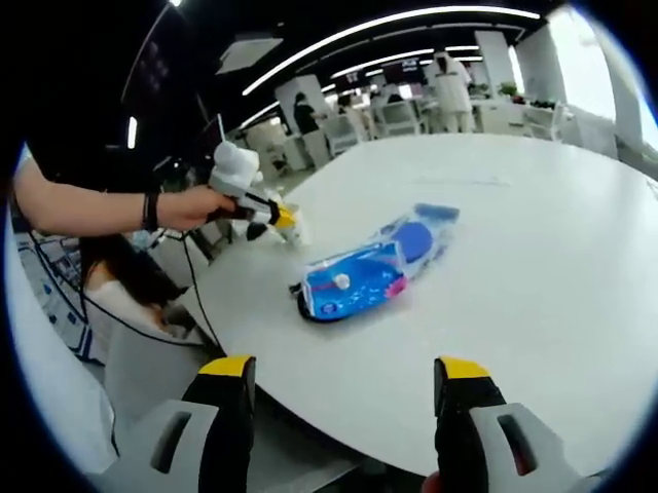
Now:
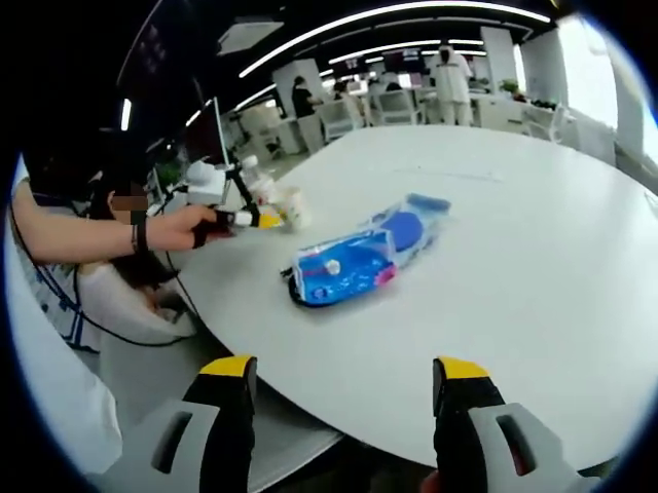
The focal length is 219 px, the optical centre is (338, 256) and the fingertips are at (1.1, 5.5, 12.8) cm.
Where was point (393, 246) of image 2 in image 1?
[403, 257]
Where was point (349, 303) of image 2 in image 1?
[359, 318]
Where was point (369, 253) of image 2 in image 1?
[379, 265]
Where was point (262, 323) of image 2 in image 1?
[271, 339]
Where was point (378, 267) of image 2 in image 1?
[389, 279]
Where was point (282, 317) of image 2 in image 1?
[291, 334]
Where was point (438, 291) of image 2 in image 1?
[450, 301]
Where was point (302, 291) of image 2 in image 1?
[311, 306]
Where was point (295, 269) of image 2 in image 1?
[303, 284]
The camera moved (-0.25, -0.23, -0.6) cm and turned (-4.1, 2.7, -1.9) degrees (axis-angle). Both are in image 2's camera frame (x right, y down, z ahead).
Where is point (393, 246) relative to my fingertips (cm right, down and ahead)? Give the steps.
Same point in image 1: (403, 257)
Lens distortion: small
Without the rotation = (403, 257) rotated by (4.1, -2.7, 1.9) degrees = (392, 243)
Disparity in y = 243 - 246 = -3 px, too small to triangulate
Depth ~ 29.1 cm
Right of the camera ~ 7.5 cm
Down from the camera ~ -1.4 cm
Offset = (right, down, depth) - fingertips = (7.5, -1.4, 29.1) - (1.1, 5.5, 12.8) = (6.4, -6.9, 16.3) cm
If I closed now, would that point be between the fingertips? no
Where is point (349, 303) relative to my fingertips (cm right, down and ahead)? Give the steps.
Same point in image 1: (359, 318)
Lens distortion: small
Without the rotation = (359, 318) rotated by (4.1, -2.7, 1.9) degrees = (347, 302)
Disparity in x = 347 - 349 = -2 px, too small to triangulate
Depth ~ 29.4 cm
Right of the camera ~ 1.4 cm
Down from the camera ~ 6.5 cm
Offset = (right, down, depth) - fingertips = (1.4, 6.5, 29.4) - (1.1, 5.5, 12.8) = (0.3, 1.0, 16.6) cm
If I closed now, would that point be between the fingertips? no
